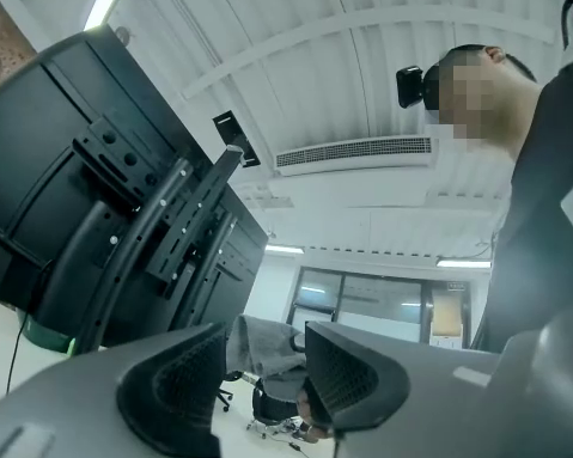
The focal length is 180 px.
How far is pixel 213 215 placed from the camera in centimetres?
55.0

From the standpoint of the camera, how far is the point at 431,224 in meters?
2.309

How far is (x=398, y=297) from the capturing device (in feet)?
10.865

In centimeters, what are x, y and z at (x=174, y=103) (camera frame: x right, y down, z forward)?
(-118.5, -140.1, 153.0)

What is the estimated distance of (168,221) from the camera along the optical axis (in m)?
0.401

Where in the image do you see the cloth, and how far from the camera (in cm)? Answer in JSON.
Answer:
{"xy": [267, 347], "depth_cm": 16.7}

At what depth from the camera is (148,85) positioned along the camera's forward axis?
38.8cm

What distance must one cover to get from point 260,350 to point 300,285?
13.359ft

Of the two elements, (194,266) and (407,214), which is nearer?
(194,266)

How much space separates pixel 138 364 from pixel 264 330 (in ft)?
0.515

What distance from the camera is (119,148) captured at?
278 mm

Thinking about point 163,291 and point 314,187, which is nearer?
point 163,291

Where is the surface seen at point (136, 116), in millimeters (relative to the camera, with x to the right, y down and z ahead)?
(-408, -326, 362)

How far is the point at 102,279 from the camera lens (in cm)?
23.1

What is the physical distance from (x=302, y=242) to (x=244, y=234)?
3.105 meters

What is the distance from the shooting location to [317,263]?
13.175 ft

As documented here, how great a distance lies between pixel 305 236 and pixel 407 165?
2.415 meters

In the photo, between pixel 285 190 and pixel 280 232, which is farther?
pixel 280 232
